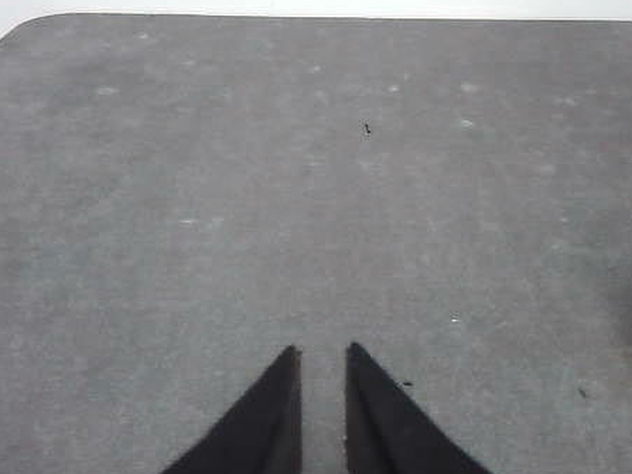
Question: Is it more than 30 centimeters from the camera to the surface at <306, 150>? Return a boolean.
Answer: True

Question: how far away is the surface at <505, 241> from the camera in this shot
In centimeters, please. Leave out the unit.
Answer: 36.0

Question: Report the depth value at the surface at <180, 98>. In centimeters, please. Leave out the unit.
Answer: 51.6

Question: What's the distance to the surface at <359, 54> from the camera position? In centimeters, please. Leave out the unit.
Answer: 60.8

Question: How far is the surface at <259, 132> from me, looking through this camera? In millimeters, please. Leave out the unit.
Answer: 469

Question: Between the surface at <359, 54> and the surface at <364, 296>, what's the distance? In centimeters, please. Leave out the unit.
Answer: 35.4

